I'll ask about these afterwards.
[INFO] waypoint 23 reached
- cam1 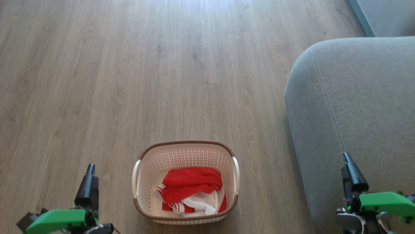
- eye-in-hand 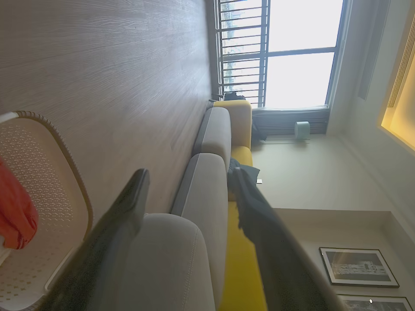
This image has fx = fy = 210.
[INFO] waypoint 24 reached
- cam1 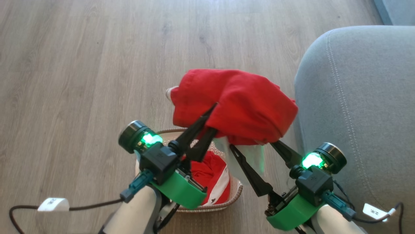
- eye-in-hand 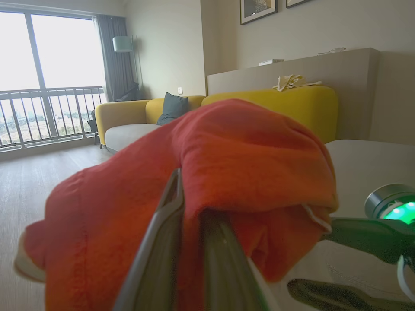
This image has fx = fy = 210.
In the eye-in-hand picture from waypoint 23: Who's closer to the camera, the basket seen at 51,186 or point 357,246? basket seen at 51,186
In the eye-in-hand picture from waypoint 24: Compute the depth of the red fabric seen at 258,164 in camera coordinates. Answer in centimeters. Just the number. 9
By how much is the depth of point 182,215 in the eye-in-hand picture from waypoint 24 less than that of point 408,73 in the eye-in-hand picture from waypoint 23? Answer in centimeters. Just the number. 261
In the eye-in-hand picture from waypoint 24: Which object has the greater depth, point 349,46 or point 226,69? point 226,69
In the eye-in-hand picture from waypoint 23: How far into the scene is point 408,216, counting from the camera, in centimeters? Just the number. 232
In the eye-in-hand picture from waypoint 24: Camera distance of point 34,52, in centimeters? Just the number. 279
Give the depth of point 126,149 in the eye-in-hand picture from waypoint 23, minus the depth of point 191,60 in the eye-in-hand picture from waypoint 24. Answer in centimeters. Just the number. -160
